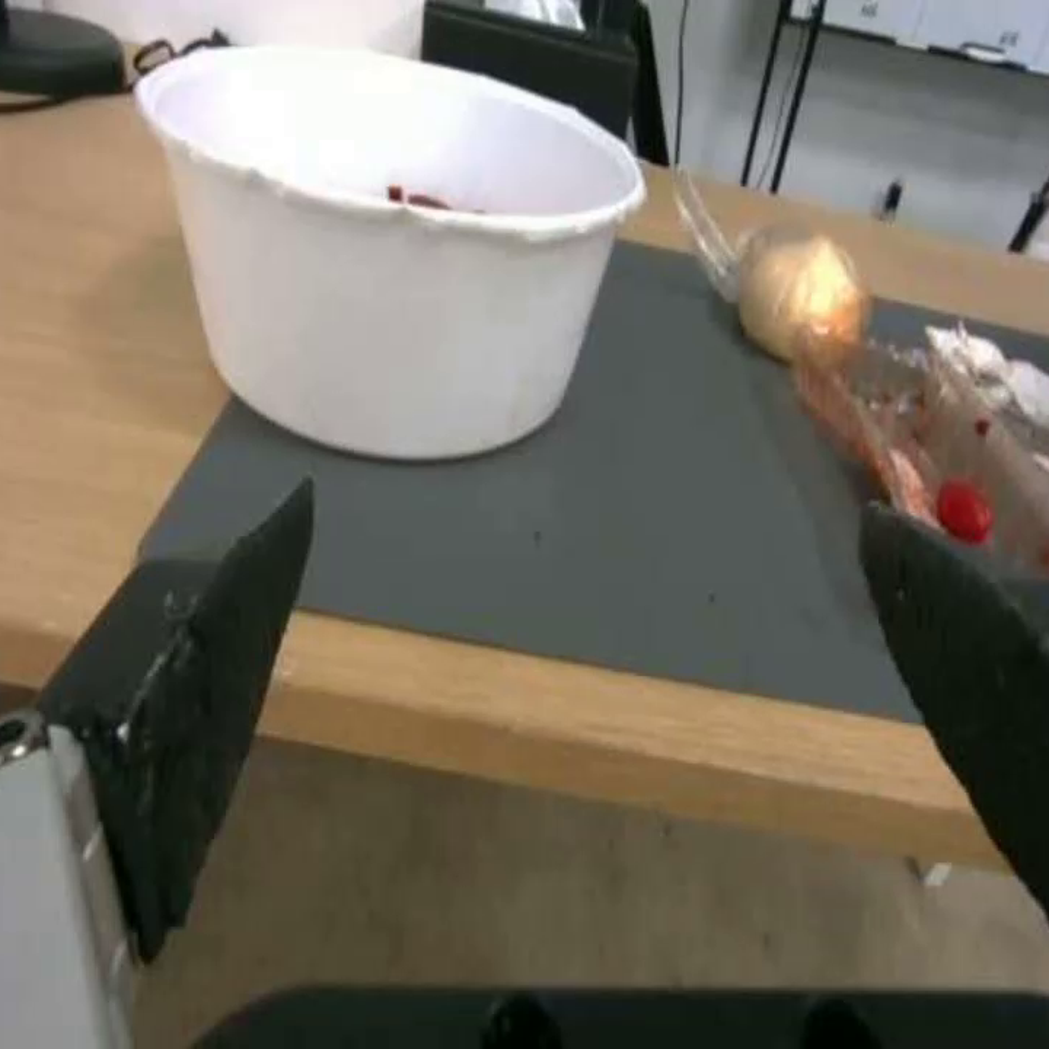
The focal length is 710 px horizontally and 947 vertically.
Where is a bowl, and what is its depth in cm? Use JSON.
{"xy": [391, 246], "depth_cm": 26.4}
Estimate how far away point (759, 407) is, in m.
0.421
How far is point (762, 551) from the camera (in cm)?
32.4
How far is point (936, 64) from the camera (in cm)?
273.8
